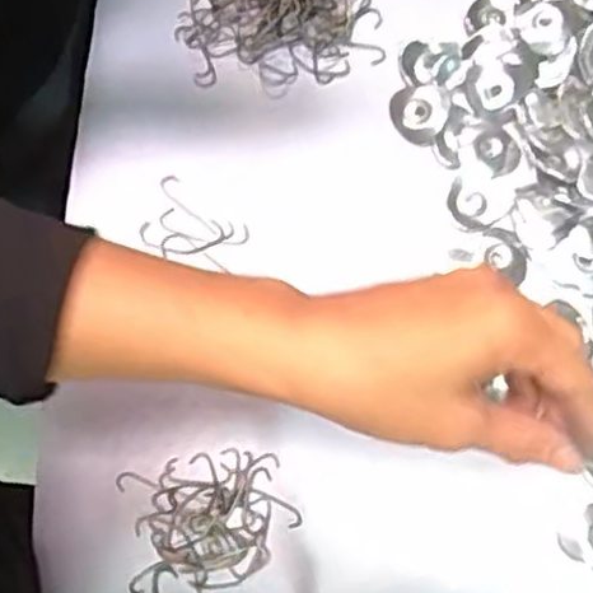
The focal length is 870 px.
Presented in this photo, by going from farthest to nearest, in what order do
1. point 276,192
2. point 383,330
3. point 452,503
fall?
1. point 276,192
2. point 452,503
3. point 383,330

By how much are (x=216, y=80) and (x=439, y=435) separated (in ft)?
0.975

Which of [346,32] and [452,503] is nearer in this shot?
[452,503]

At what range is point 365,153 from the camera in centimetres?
51.0

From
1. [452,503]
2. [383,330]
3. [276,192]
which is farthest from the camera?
[276,192]

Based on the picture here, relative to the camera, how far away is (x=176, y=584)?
43.6 centimetres

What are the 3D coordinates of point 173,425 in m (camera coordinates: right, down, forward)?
(-0.065, 0.068, 0.457)

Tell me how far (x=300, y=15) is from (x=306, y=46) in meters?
0.019

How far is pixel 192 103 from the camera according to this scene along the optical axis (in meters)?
0.517

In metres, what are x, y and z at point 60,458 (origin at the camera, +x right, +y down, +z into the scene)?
(-0.122, 0.084, 0.443)

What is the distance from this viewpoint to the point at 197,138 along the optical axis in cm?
51.1

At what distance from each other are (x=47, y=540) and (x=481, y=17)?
393 millimetres

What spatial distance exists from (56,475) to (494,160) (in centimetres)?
30.1

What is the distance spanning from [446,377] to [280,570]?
0.620ft

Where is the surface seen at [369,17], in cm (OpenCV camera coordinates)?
(4.4, -17.1, 53.9)

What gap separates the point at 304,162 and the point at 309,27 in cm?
9.0

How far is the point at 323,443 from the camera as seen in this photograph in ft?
1.511

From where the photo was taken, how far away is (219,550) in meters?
0.441

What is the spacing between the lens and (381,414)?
0.305 meters

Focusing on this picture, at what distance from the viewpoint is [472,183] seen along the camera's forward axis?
1.672ft

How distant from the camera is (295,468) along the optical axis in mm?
455

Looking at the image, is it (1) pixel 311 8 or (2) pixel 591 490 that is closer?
(2) pixel 591 490

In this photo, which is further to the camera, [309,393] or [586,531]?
[586,531]
